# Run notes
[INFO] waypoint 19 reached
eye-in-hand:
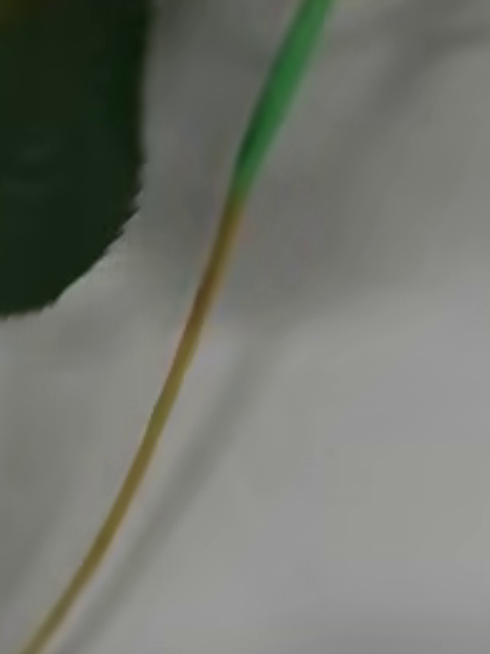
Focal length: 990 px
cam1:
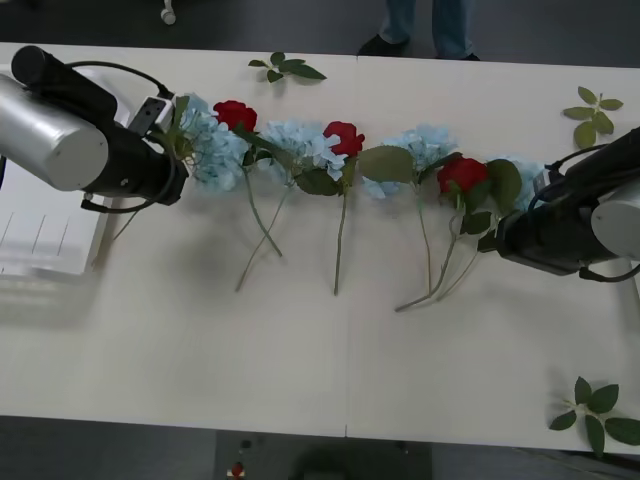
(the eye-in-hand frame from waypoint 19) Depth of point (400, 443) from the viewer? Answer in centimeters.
The depth is 17.2 centimetres.
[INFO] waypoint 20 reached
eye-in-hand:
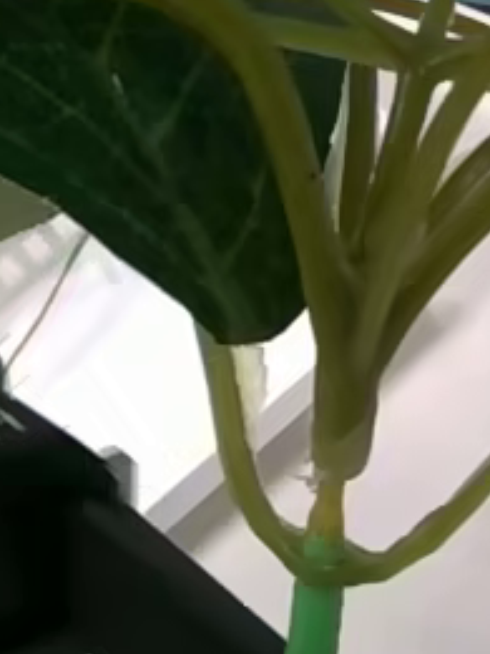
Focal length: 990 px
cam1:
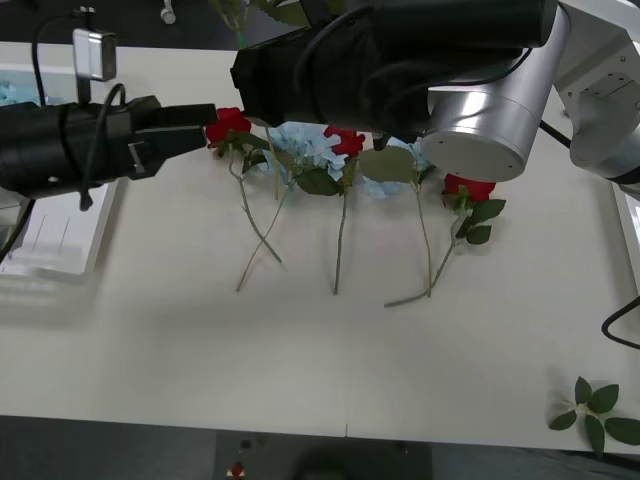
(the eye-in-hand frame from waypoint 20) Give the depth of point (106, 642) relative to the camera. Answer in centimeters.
19.5 centimetres, roughly.
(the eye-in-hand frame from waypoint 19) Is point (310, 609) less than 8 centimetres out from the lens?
No.
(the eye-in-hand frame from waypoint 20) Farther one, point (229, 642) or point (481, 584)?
Point (481, 584) is farther.
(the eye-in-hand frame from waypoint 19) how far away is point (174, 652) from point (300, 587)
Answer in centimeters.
The distance is about 3.0 centimetres.
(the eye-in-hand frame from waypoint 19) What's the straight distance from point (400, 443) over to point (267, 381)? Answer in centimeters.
Close to 2.6 centimetres.
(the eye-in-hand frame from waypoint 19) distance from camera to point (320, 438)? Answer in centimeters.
Estimated at 17.4 centimetres.
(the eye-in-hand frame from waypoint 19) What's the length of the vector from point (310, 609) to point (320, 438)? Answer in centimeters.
Looks like 3.6 centimetres.
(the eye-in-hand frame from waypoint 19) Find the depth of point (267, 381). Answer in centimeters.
Depth: 17.2 centimetres.
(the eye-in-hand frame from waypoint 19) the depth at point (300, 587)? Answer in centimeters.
It's 18.5 centimetres away.
